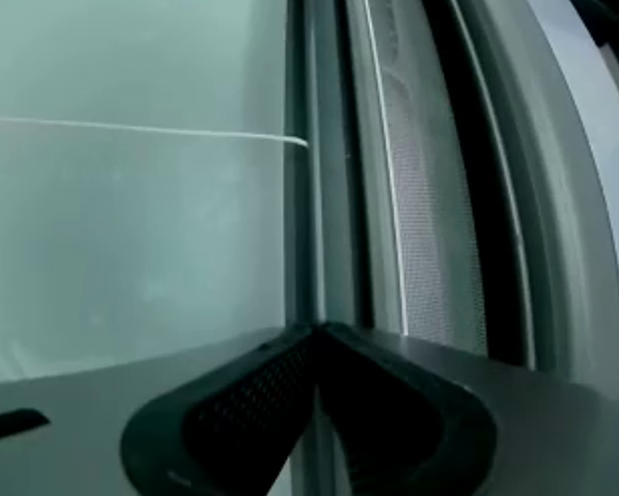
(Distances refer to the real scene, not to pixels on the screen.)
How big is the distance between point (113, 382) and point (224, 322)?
82 mm

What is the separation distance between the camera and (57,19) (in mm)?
176

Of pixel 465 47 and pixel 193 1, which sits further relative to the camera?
pixel 193 1

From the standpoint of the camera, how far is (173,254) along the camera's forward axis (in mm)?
180

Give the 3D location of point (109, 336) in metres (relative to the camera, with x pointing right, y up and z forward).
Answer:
(-0.119, -0.058, 0.168)

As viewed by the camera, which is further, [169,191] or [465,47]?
[169,191]

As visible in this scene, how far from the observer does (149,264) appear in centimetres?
17.7

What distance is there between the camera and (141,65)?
0.615 feet

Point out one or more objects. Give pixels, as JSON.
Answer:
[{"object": "window screen", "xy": [445, 181]}]

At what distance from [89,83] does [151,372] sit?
209mm

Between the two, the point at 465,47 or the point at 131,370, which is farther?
the point at 131,370

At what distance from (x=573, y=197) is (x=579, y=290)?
0.04 m

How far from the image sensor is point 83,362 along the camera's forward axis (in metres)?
0.16

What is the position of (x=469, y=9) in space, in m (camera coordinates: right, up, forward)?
(0.088, 0.124, 0.118)

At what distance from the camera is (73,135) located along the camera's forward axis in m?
0.17

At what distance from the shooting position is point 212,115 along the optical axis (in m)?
0.19

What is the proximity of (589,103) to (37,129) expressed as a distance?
2.122ft

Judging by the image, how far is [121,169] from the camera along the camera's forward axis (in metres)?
0.18
